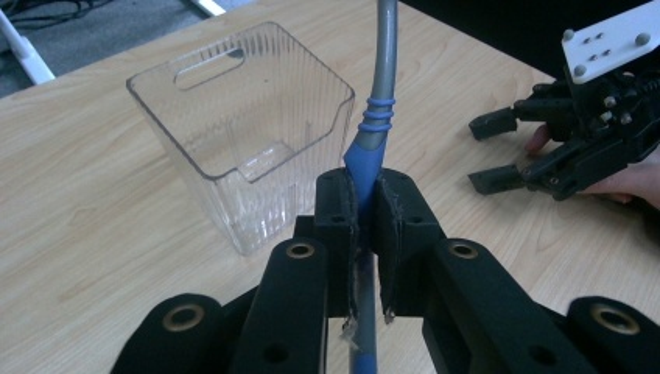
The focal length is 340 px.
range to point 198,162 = 27.7 centimeters
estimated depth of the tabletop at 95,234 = 26.3 centimeters
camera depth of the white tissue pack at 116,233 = not visible
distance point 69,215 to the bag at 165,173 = not found
